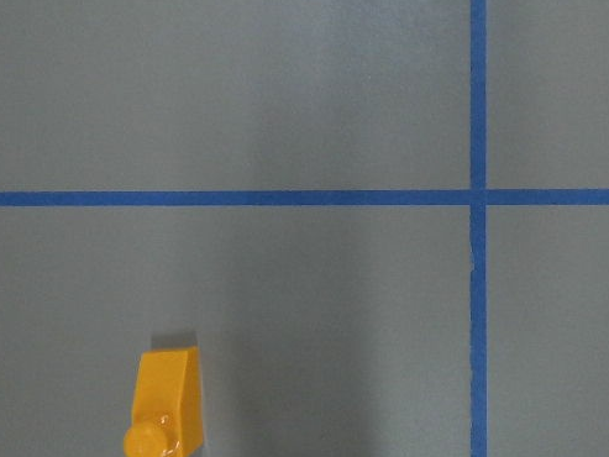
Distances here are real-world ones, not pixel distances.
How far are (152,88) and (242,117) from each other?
6.7 cm

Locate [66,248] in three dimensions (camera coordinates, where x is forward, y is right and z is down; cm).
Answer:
(39.8, -16.4, 1.4)

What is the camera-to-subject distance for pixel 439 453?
354 millimetres

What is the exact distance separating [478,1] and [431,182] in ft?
0.394

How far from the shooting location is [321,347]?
0.368 metres

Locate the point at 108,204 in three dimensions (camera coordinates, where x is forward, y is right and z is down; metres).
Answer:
(0.395, -0.134, -0.017)

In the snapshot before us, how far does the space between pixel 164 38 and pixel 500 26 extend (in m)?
0.223

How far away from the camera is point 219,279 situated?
380 mm

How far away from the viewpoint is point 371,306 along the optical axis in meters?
0.364

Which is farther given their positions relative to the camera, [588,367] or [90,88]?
[90,88]

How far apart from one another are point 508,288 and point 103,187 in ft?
0.905

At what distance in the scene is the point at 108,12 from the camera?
400 mm

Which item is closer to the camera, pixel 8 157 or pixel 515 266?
pixel 515 266

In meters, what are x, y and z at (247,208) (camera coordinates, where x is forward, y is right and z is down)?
(0.379, -0.038, -0.014)

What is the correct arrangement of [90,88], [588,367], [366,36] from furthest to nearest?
[90,88]
[366,36]
[588,367]

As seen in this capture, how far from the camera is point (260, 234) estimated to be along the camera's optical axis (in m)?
0.377

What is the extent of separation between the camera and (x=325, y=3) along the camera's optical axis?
37.7cm

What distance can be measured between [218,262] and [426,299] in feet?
0.453

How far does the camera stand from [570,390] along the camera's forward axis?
13.52 inches

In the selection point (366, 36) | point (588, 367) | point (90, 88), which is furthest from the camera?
point (90, 88)

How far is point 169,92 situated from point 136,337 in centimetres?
16.8

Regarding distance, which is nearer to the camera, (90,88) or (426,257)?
(426,257)

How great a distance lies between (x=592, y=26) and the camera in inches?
13.77
